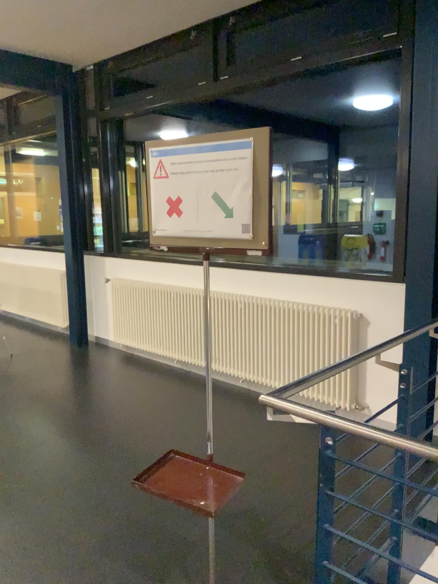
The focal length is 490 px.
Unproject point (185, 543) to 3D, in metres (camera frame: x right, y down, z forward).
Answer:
(-0.16, 1.22, 2.30)

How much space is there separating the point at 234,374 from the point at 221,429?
34.2 inches

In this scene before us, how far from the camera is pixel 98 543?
2.32 metres

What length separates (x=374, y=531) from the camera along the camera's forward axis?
213 centimetres

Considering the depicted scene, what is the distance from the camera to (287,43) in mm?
4391

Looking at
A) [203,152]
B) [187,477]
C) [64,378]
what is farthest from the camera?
[64,378]

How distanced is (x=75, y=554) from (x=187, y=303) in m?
2.68

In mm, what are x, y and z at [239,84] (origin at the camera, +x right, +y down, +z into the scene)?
(184, -1721, 4168)

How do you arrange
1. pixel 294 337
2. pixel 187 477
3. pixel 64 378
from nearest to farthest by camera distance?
1. pixel 187 477
2. pixel 294 337
3. pixel 64 378

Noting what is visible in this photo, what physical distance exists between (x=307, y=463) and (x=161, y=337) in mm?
2323

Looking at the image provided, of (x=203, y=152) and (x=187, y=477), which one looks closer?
(x=203, y=152)

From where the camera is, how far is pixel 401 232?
130 inches

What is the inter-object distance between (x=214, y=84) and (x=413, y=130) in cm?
206

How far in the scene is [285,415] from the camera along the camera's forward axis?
152cm

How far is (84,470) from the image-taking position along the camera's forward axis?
9.77 ft

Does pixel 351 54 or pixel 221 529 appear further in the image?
pixel 351 54

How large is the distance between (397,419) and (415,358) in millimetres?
308

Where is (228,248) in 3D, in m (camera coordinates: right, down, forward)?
(0.03, -0.12, 1.57)

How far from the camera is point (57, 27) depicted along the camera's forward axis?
4.10 m

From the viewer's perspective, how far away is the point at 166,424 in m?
3.61

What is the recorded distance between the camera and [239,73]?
410cm

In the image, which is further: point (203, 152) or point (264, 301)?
point (264, 301)

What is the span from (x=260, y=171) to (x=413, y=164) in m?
1.97
